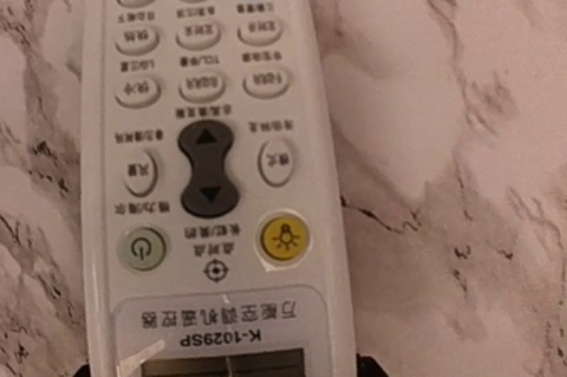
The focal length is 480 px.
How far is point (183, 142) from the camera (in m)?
0.088
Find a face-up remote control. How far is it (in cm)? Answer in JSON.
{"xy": [222, 351], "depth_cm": 7.8}
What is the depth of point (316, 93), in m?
0.092
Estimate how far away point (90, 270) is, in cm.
8.3
